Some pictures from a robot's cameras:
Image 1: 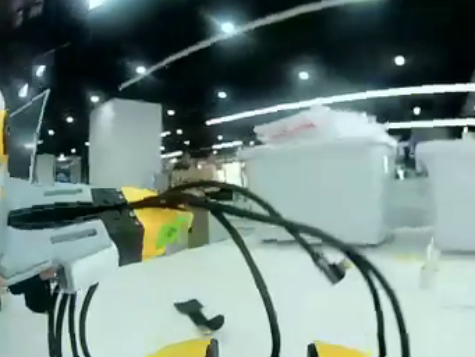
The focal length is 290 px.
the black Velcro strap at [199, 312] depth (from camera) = 0.4 meters
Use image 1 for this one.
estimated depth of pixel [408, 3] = 2.5 meters
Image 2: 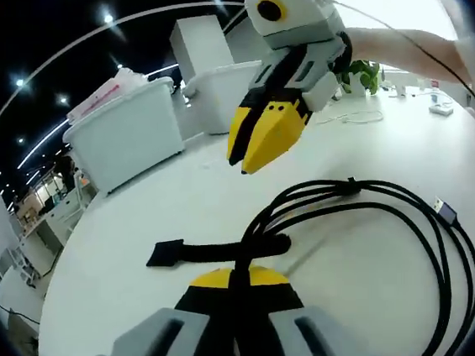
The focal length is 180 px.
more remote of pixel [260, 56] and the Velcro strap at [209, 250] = pixel [260, 56]
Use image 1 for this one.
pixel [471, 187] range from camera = 0.5 meters
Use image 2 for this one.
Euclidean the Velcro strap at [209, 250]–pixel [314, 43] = 0.2 meters
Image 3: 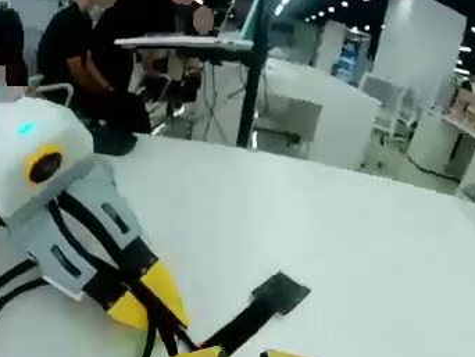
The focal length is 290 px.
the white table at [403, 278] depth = 0.3 meters
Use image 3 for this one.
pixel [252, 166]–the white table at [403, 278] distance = 0.3 meters
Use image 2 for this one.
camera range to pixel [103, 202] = 0.4 meters
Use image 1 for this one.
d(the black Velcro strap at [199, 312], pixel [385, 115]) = 5.6 meters
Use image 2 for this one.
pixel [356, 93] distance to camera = 0.6 meters
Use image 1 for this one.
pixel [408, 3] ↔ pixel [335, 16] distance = 0.9 meters
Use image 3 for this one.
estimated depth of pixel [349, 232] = 0.3 meters
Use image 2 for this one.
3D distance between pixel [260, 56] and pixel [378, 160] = 3.6 meters
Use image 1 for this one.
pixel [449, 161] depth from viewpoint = 0.5 meters
